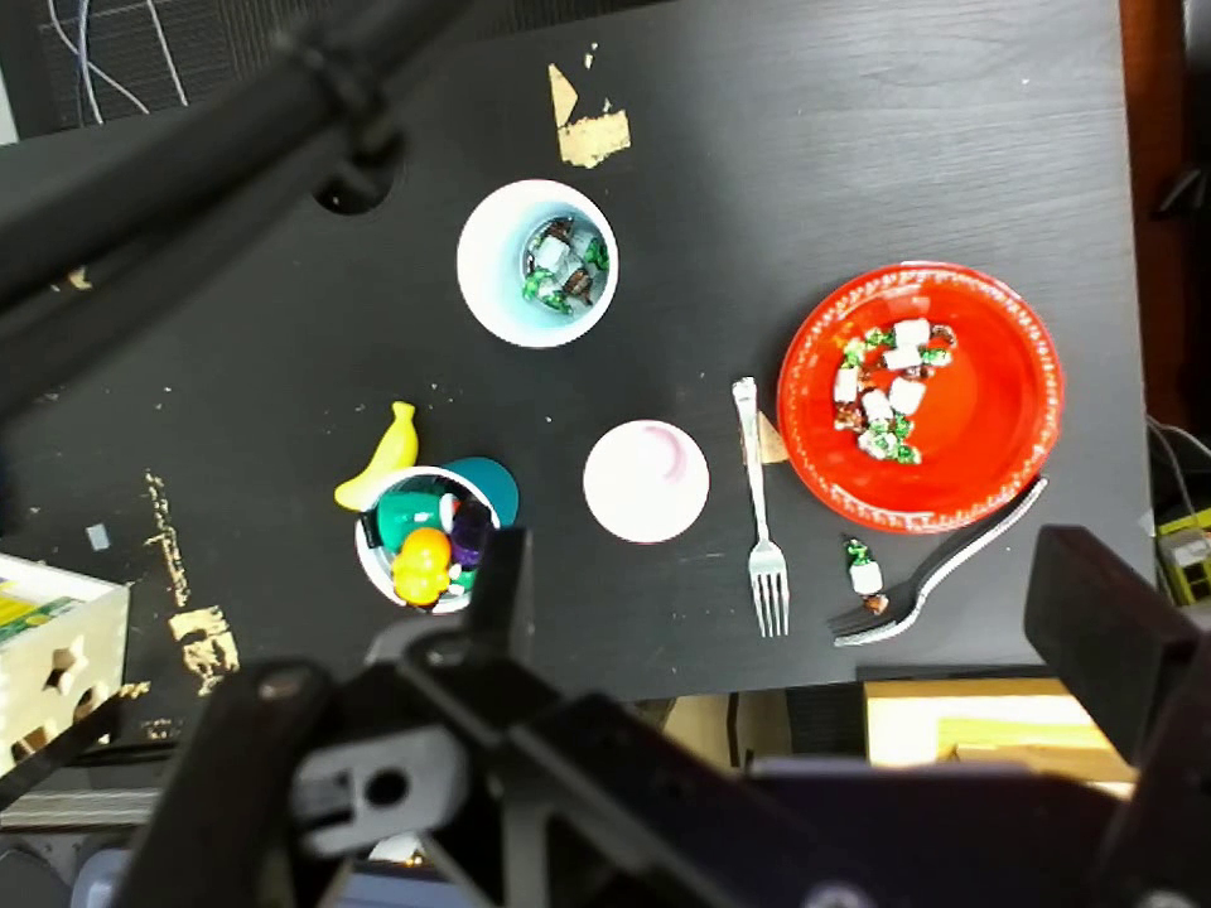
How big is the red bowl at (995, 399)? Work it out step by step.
Actual size ≈ 17.6 cm
Edge pixels: (786, 445), (1053, 350)
Size in the image = √((1053 - 786)² + (445 - 350)²) = 283 px
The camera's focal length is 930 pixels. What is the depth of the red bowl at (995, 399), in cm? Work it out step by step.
Distance = focal length × actual size / size in the image = 930 × 17.6 / 283 = 57.8 cm
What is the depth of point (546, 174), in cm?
65.4
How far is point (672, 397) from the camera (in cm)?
67.2
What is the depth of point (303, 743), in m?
0.099
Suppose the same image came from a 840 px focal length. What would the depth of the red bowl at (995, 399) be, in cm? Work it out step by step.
Distance = focal length × actual size / size in the image = 840 × 17.6 / 283 = 52.2 cm
